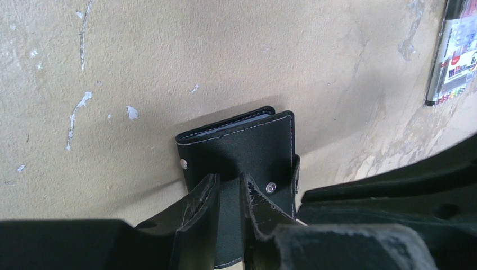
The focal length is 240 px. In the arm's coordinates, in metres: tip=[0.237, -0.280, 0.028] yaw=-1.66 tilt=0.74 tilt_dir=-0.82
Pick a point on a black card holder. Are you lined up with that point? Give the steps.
Black card holder: pixel (244, 143)
Where the gripper would land if lowered straight down: (224, 174)
Error right in the picture ≈ 0.013 m
Error up in the picture ≈ 0.018 m
Picture right, in the arm's axes = (cos(yaw), sin(yaw)) = (cos(-1.66), sin(-1.66)) = (-0.089, -0.996)
Picture up, in the arm's axes = (-sin(yaw), cos(yaw)) = (0.996, -0.089)
Move = error right × picture right + error up × picture up = 0.013 × (-0.089, -0.996) + 0.018 × (0.996, -0.089) = (0.017, -0.015) m
Target = tip + move = (0.237, -0.280) + (0.017, -0.015) = (0.254, -0.295) m
Distance to move = √(0.017² + (-0.015)²) = 0.023 m
Lined up (within 0.02 m)? 0.023 ≥ 0.02, so no
